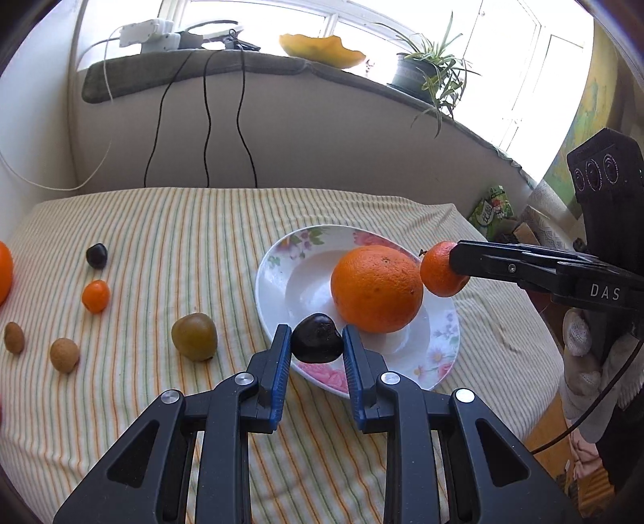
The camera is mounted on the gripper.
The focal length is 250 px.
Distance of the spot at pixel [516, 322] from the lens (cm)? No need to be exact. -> 27
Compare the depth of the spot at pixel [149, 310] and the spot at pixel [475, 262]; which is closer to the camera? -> spot at pixel [475, 262]
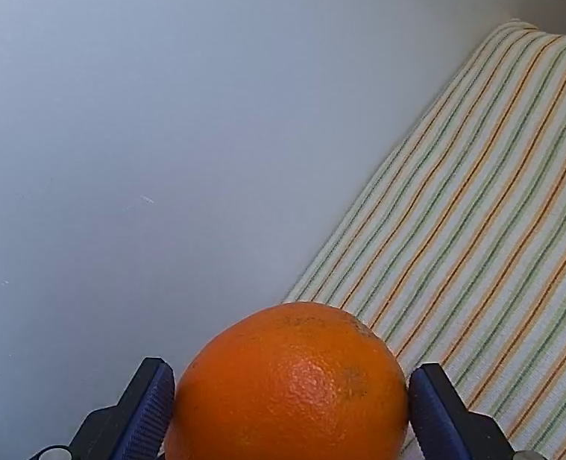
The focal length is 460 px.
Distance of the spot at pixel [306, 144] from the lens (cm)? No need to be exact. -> 16
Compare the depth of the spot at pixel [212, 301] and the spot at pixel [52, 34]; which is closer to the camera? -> spot at pixel [52, 34]
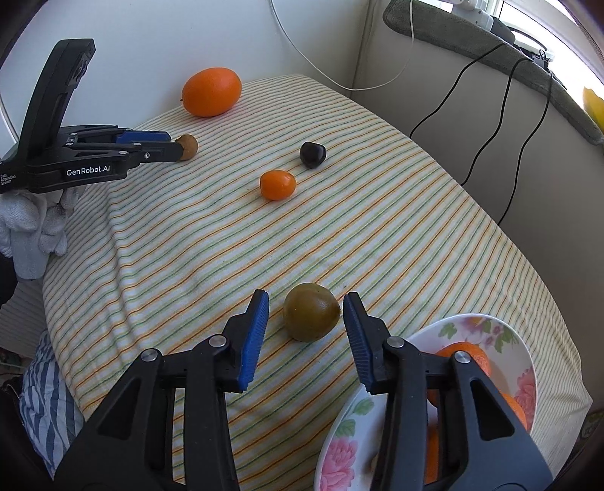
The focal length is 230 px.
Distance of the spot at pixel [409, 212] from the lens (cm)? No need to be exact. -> 19
